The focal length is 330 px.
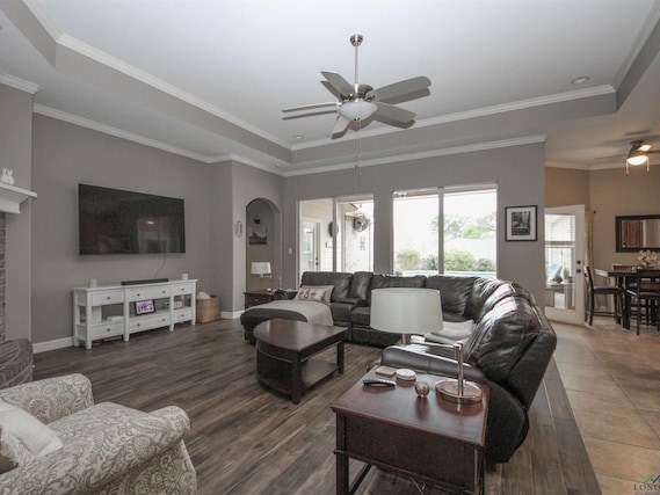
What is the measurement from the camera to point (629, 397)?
3.03 metres

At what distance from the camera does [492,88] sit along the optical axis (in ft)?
14.0

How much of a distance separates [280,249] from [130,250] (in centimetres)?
305

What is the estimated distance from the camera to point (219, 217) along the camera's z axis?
6.14m

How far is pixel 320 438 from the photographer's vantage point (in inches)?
89.2

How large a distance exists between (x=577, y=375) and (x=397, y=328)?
10.4 ft

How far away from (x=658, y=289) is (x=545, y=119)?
3.25 metres

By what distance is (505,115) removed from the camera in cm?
480

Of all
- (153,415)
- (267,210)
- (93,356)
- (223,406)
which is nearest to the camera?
(153,415)

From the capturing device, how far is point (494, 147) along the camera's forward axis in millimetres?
5417

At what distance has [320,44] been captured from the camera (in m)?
3.27

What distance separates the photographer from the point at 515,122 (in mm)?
4734

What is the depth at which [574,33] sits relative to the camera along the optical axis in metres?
3.20

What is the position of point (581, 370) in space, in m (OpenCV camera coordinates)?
(2.70, 1.32, 3.72)

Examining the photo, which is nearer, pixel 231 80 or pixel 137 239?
pixel 231 80

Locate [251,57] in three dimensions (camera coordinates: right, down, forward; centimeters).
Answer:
(-84, -200, 348)

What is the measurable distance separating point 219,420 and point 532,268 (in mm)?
4883

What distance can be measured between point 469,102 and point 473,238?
7.14ft

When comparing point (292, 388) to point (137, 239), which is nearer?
point (292, 388)

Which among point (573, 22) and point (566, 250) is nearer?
point (573, 22)

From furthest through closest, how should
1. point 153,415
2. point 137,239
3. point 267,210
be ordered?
1. point 267,210
2. point 137,239
3. point 153,415

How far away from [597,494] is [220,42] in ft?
14.3

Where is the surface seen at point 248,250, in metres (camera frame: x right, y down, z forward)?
(-1.93, 0.08, 7.80)
